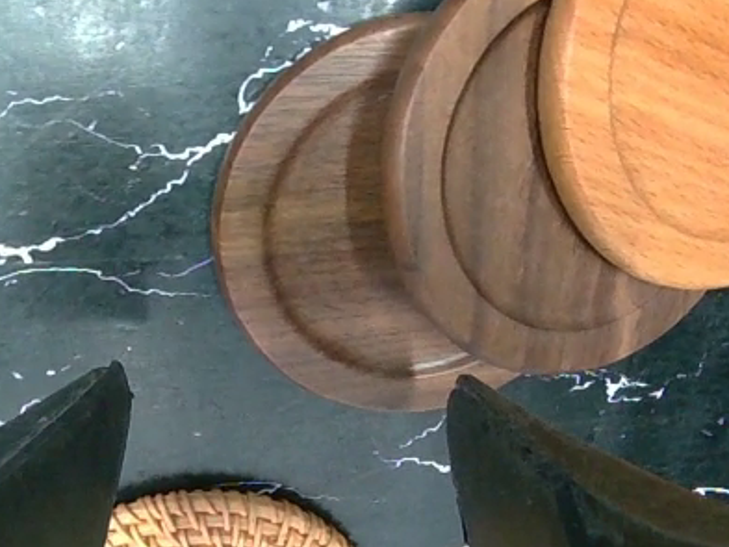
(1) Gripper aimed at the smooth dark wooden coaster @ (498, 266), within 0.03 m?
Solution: no
